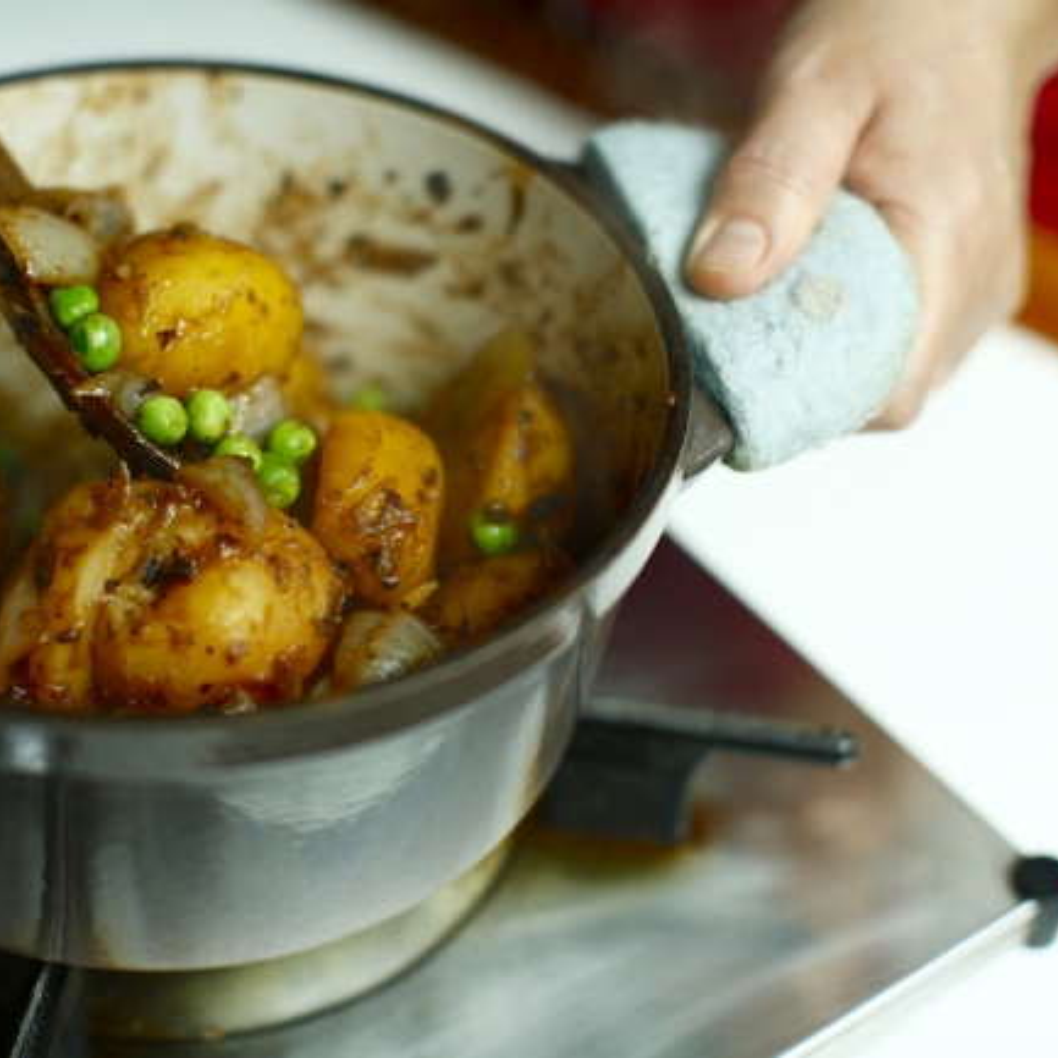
I'm trying to figure out how much farther back the point at x=404, y=389 is than the boiled potato seen at x=162, y=604. Any idea? Give it in inches.

6.3

Figure out the depth difference between the point at x=1056, y=766 and the closer onion piece seen at x=47, y=245
Give it in inches.

3.1

Could you work out the distance between the onion piece seen at x=47, y=245 and the boiled potato seen at x=162, y=604? Give it in inches.

4.0

Which lies at the greater depth: the point at x=108, y=230 or the point at x=40, y=875?

point at x=108, y=230

